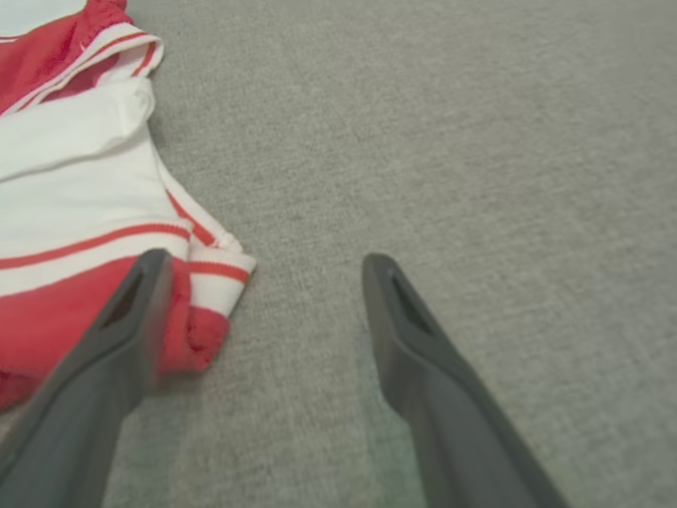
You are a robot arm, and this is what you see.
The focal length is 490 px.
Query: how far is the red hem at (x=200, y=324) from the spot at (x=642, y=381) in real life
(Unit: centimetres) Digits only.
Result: 9.9
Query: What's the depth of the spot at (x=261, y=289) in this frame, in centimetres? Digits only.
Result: 12.8
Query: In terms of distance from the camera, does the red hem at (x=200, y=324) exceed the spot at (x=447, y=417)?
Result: Yes
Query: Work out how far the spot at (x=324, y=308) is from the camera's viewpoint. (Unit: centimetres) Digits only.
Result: 12.5
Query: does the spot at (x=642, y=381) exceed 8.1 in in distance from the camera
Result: No
